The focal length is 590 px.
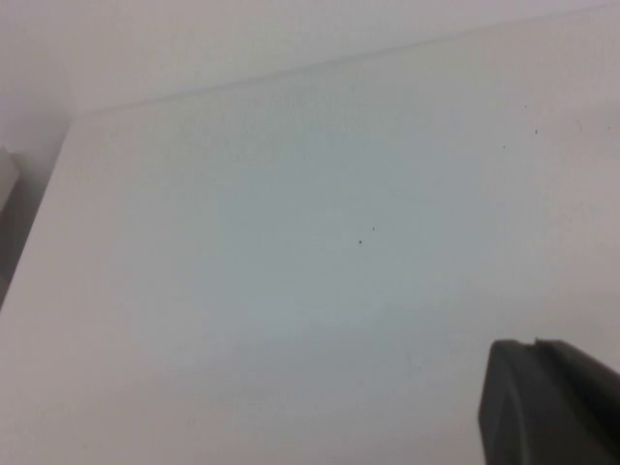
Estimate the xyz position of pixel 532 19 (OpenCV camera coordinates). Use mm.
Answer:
(209, -208, 565)

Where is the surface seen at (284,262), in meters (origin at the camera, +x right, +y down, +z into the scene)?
(-0.018, 0.015, 0.379)

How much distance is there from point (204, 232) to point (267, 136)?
0.126 meters

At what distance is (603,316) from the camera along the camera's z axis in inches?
11.76

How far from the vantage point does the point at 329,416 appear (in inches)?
11.30

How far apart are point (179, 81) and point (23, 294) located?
26.0cm

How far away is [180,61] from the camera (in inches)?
21.93

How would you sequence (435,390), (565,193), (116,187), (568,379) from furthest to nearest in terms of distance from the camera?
(116,187) → (565,193) → (435,390) → (568,379)

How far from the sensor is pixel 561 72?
19.21 inches

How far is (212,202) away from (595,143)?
274mm

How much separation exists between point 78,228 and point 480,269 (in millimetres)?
301

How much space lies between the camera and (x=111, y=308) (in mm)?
378

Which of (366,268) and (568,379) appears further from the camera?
(366,268)

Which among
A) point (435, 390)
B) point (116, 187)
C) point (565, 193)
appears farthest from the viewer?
point (116, 187)

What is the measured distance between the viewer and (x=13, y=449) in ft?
1.019

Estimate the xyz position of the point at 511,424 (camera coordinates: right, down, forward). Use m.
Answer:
(0.033, 0.031, 0.099)

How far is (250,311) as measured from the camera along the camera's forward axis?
0.351 m

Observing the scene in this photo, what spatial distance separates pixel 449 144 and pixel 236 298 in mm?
200

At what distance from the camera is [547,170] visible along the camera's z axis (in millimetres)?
395

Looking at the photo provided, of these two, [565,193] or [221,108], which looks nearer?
[565,193]

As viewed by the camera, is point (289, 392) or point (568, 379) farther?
point (289, 392)

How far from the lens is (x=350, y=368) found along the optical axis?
305 mm

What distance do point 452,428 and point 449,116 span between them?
276mm
